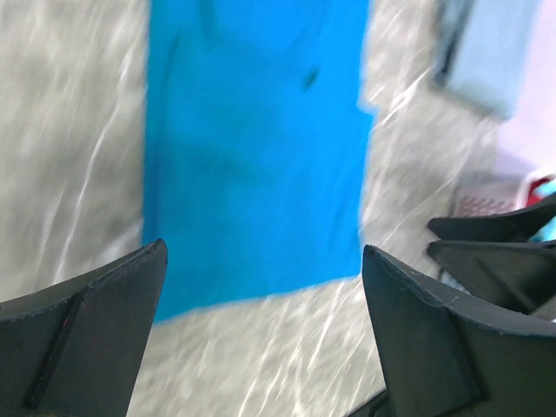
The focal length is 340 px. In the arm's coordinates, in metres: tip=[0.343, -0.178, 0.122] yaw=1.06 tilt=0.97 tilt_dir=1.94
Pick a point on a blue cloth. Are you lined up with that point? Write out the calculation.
Blue cloth: pixel (257, 128)
Spot straight below the gripper: (160, 214)
Error right in the picture ~ 0.074 m
Error up in the picture ~ 0.058 m
Picture right, in the arm's axes = (cos(yaw), sin(yaw)) = (cos(1.06), sin(1.06)) = (0.489, 0.872)
Picture up, in the arm's axes = (-sin(yaw), cos(yaw)) = (-0.872, 0.489)
Move = error right * picture right + error up * picture up = 0.074 * (0.489, 0.872) + 0.058 * (-0.872, 0.489) = (-0.014, 0.093) m
Target = tip + move = (0.343, -0.178) + (-0.014, 0.093) = (0.329, -0.085) m
Distance to move = sqrt((-0.014)**2 + 0.093**2) = 0.094 m
Lined up (within 0.02 m)? 0.094 >= 0.02, so no
